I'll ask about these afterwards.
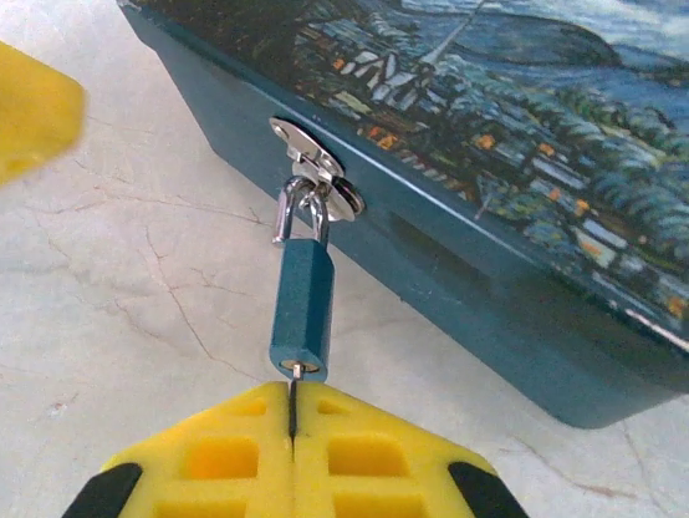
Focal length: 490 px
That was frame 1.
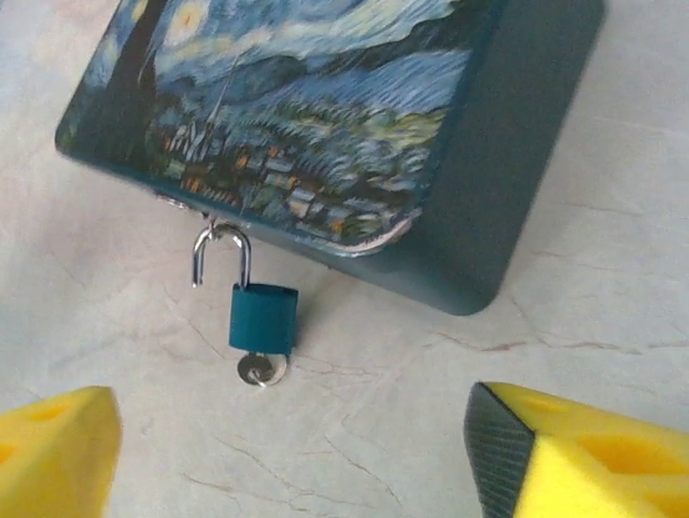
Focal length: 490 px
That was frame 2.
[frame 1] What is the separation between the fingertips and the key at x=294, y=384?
The key at x=294, y=384 sits 0.8 cm from the gripper's fingertips.

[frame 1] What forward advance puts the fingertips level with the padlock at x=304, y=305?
The approach depth from the fingertips to the padlock at x=304, y=305 is about 1.3 cm.

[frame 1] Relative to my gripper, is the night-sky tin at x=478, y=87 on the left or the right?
With the gripper as reference, the night-sky tin at x=478, y=87 sits to the right.

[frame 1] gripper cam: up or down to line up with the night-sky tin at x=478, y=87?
To face the night-sky tin at x=478, y=87 head-on, the arm should shift in its camera frame up.

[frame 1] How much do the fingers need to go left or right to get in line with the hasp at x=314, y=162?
Measured sideways from the fingers, the position of the hasp at x=314, y=162 is 0.5 cm right.

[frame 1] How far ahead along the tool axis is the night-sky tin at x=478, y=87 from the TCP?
For the fingertips to be even with the night-sky tin at x=478, y=87, the arm must advance 2.8 cm.

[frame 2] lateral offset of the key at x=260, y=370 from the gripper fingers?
Measured sideways from the fingers, the position of the key at x=260, y=370 is 1.2 cm left.

